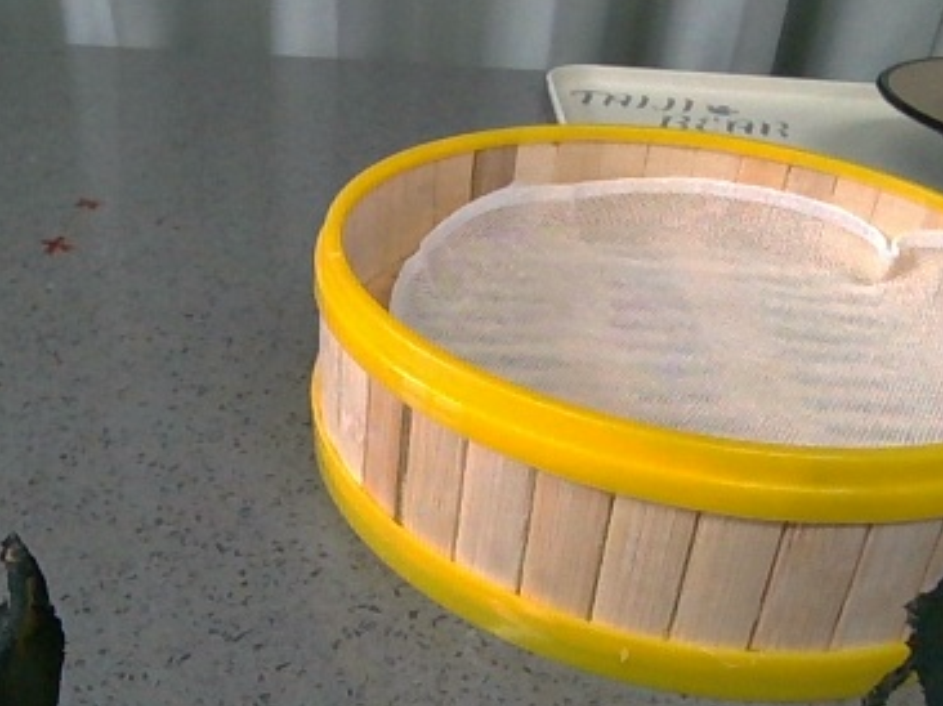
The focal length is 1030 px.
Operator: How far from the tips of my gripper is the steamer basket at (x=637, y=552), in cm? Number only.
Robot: 13
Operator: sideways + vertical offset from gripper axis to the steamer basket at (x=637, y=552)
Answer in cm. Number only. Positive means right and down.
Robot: (4, 7)
